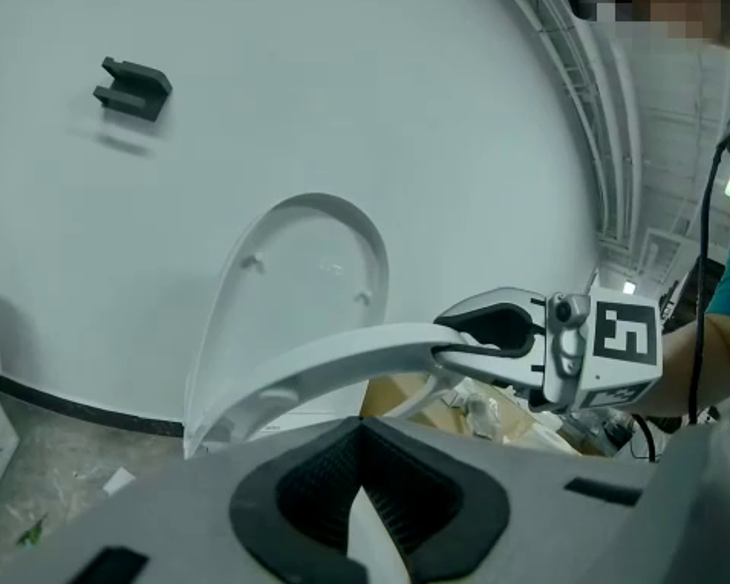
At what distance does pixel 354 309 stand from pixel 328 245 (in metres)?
0.16

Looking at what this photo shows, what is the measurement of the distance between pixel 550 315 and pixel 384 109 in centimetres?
76.7

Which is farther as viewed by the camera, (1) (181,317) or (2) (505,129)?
(2) (505,129)

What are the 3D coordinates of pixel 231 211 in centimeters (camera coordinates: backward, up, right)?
(-54.6, 21.8, -35.1)

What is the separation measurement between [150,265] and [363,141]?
70.8cm

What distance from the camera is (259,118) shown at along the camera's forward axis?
0.49 meters

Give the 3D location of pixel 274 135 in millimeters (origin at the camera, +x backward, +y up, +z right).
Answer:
(-529, 422, -236)

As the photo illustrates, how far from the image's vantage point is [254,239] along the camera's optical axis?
376 millimetres

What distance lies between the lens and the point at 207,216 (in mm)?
519

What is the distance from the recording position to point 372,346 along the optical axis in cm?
19.0

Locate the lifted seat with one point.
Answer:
(322,361)

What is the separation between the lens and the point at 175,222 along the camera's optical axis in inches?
19.00

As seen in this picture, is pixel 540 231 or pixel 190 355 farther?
pixel 540 231

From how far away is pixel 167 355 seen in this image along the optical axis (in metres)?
0.56

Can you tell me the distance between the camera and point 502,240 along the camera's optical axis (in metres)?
1.16

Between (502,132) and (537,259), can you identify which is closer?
(502,132)

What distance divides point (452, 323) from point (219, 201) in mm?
617

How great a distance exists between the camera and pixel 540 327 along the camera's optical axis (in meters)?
0.19
